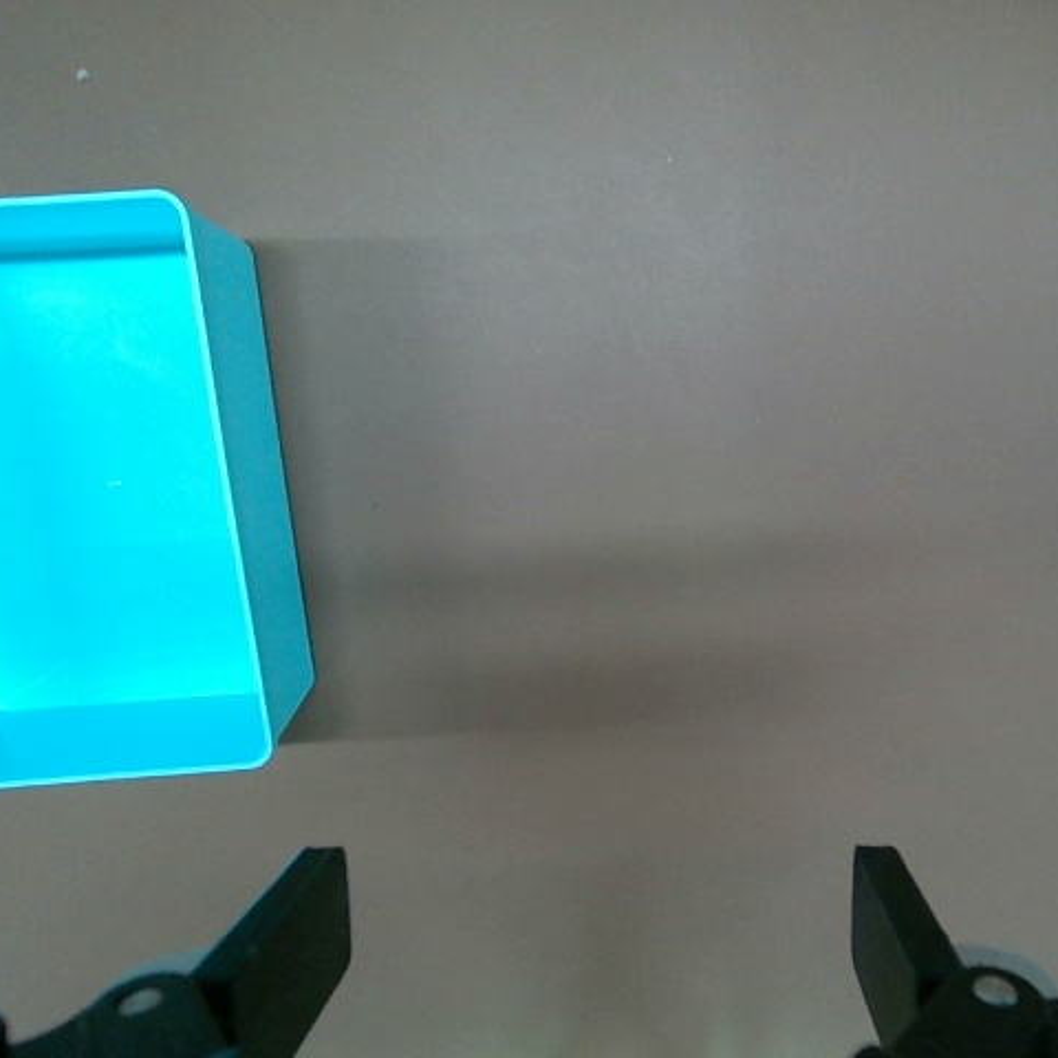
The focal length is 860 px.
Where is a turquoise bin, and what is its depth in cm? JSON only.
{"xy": [128, 627], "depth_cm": 58.1}
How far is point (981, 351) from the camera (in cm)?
56.1
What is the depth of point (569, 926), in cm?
63.7
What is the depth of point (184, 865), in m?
0.615
